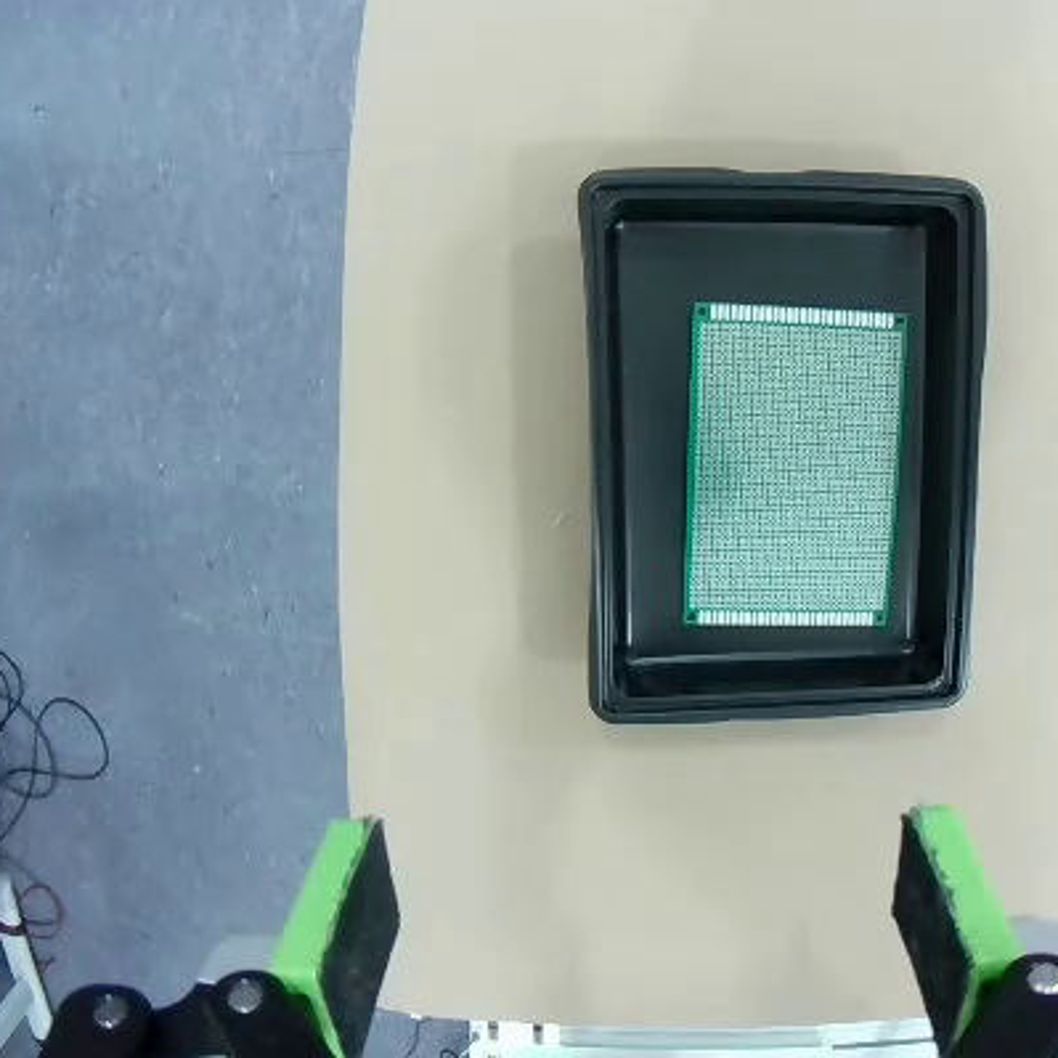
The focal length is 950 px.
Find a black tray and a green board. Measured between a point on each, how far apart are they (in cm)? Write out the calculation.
Black tray: pixel (677, 237), depth: about 32.8 cm
Green board: pixel (794, 383), depth: about 34.2 cm
Offset in the image plane: about 6.6 cm
Depth offset = 34.2 - 32.8 = 1.4 cm
Total distance = sqrt(offset in the image plane^2 + depth offset^2) = sqrt(6.6^2 + 1.4^2) = 6.7 cm
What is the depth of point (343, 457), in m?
0.344
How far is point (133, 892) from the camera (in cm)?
135.8
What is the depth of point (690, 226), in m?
0.327
